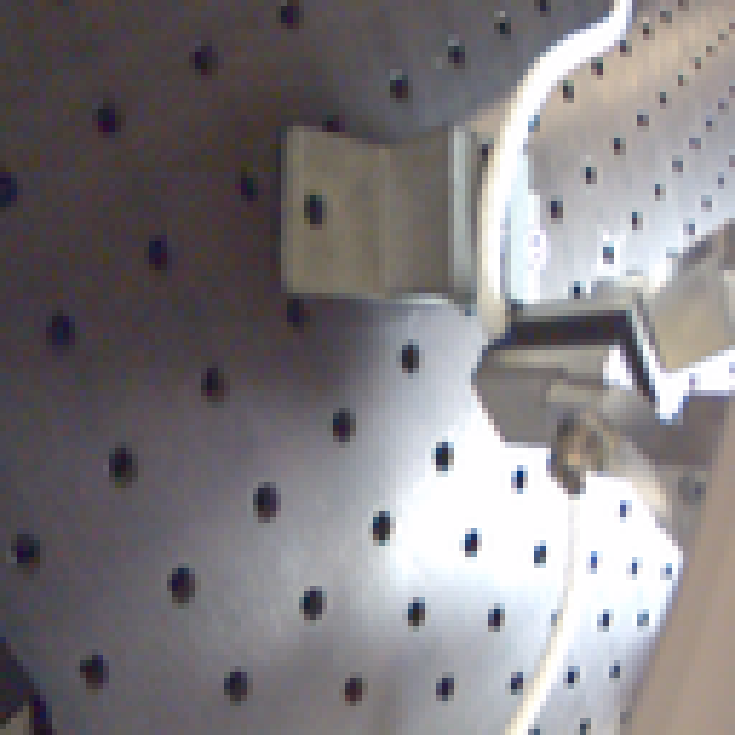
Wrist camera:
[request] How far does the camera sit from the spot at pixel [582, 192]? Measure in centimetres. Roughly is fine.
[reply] About 20 cm.
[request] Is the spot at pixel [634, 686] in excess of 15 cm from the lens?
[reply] Yes
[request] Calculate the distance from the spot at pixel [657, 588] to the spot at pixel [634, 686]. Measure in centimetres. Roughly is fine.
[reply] Straight line: 4 cm.
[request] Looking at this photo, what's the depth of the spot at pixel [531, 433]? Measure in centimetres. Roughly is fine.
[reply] The spot at pixel [531, 433] sits about 13 cm away.
